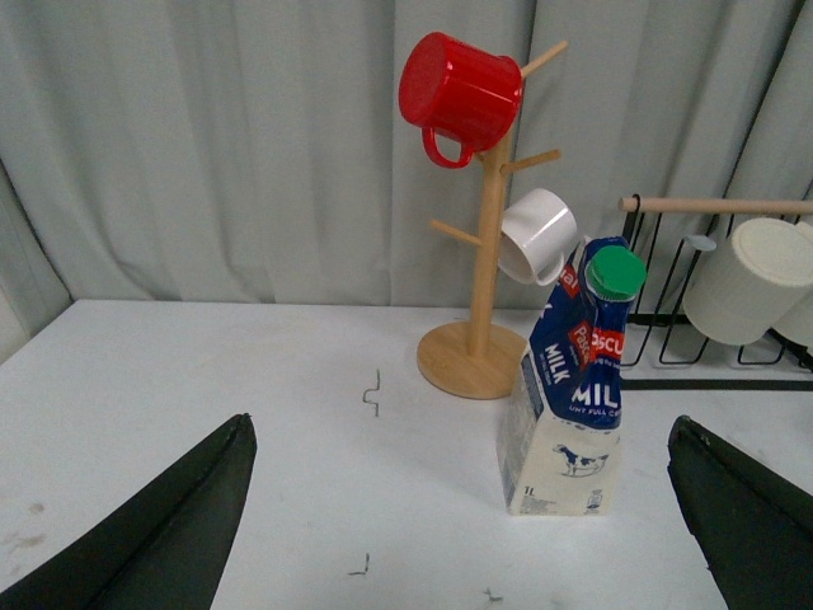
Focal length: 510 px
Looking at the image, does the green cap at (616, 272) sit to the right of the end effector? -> yes
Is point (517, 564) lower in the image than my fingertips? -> Yes.
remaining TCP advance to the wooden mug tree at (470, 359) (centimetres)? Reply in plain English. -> The forward distance from the fingertips along the tool axis to the wooden mug tree at (470, 359) is 35.4 cm.
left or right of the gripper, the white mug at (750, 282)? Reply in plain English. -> Relative to the gripper, the white mug at (750, 282) is on the right.
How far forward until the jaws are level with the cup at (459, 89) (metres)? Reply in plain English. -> The along-axis distance from the fingertips to the cup at (459, 89) works out to 0.304 m.
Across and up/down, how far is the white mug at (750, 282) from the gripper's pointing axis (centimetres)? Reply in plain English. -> Aligning the claw with the white mug at (750, 282) in the tool frame takes 27.7 cm right and 11.8 cm down.
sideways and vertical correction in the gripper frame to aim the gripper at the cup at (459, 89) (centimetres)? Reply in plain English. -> To center the cup at (459, 89) on the tool axis, the gripper moves 2.8 cm right and 2.8 cm up.
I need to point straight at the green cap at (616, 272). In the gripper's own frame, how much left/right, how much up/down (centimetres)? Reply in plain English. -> Aligning the claw with the green cap at (616, 272) in the gripper frame takes 11.0 cm right and 5.3 cm down.
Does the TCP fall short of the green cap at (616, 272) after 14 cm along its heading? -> yes
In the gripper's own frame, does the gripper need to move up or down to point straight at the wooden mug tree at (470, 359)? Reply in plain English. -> For pointing at the wooden mug tree at (470, 359), the required vertical shift in gripper coordinates is down.
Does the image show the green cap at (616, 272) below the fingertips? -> No.
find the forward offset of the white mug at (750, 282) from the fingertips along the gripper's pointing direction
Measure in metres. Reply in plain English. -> The forward distance from the fingertips along the tool axis to the white mug at (750, 282) is 0.296 m.
